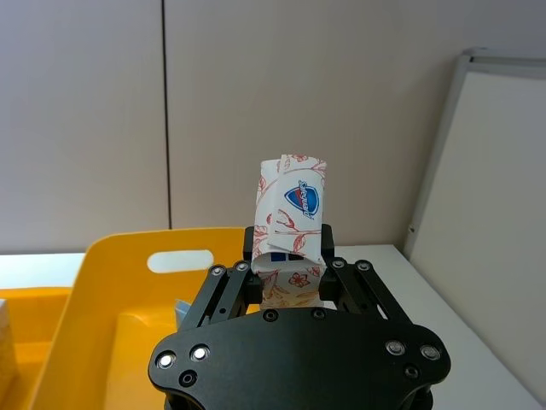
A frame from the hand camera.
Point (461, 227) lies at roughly 443 millimetres from the camera.
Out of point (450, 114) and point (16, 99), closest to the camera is point (16, 99).
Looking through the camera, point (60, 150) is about 433 millimetres away.
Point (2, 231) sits 473 millimetres from the camera.
